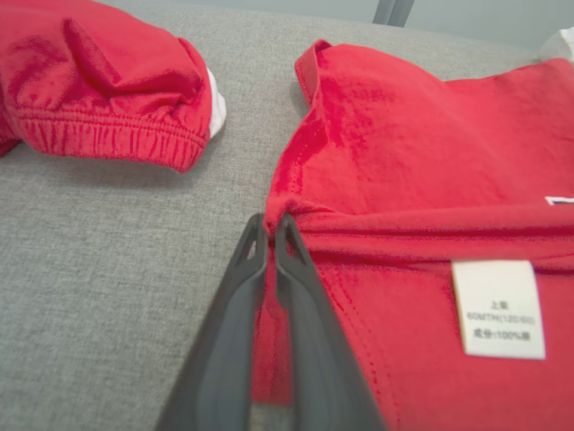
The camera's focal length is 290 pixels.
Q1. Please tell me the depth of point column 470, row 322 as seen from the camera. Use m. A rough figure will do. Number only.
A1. 0.10

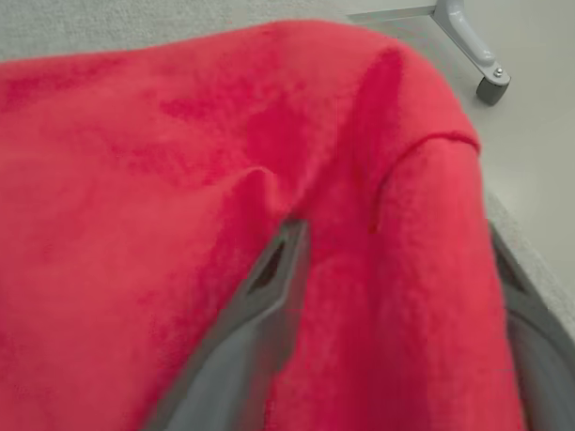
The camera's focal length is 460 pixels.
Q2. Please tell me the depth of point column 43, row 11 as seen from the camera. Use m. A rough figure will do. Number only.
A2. 0.21

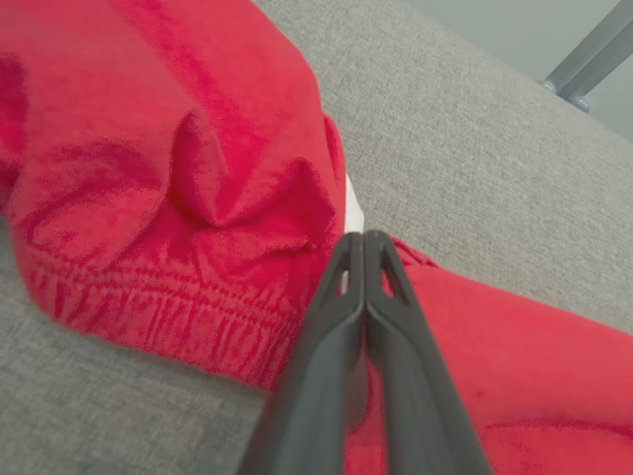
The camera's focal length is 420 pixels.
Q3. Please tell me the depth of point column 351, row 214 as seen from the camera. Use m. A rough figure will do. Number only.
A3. 0.15

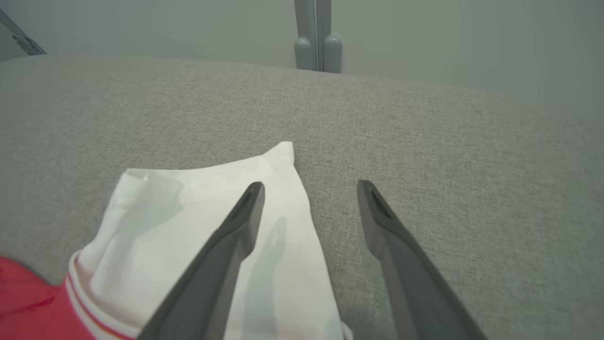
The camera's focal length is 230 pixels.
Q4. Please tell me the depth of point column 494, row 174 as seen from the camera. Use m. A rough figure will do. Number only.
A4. 0.15

